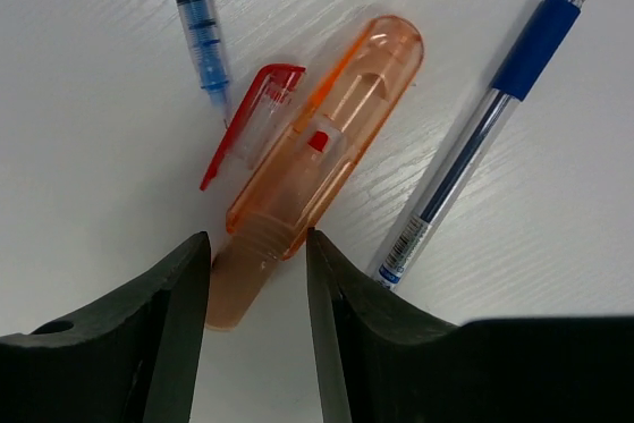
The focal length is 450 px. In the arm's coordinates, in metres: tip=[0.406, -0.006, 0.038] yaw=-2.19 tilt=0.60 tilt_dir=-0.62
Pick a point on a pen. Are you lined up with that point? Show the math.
Pen: at (549, 25)
Going straight down, the gripper lands at: (258, 237)
Error right in the image ≈ 0.089 m
Error up in the image ≈ 0.067 m
Image right, in the arm's axes = (cos(yaw), sin(yaw)) = (cos(-2.19), sin(-2.19)) = (-0.580, -0.814)
Image up, in the arm's axes = (-sin(yaw), cos(yaw)) = (0.814, -0.580)
Move = error right × image right + error up × image up = 0.089 × (-0.580, -0.814) + 0.067 × (0.814, -0.580) = (0.003, -0.111) m
Target = tip + move = (0.406, -0.006) + (0.003, -0.111) = (0.409, -0.117) m
Distance to move = √(0.003² + (-0.111)²) = 0.111 m
Lined up (within 0.02 m)? 0.111 ≥ 0.02, so no
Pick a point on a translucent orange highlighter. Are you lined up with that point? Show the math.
Translucent orange highlighter: at (305, 169)
Going straight down, the gripper lands at: (258, 237)
Error right in the image ≈ 0.016 m
Error up in the image ≈ 0.024 m
Image right, in the arm's axes = (cos(yaw), sin(yaw)) = (cos(-2.19), sin(-2.19)) = (-0.580, -0.814)
Image up, in the arm's axes = (-sin(yaw), cos(yaw)) = (0.814, -0.580)
Move = error right × image right + error up × image up = 0.016 × (-0.580, -0.814) + 0.024 × (0.814, -0.580) = (0.010, -0.027) m
Target = tip + move = (0.406, -0.006) + (0.010, -0.027) = (0.416, -0.033) m
Distance to move = √(0.010² + (-0.027)²) = 0.029 m
Lined up (within 0.02 m)? 0.029 ≥ 0.02, so no
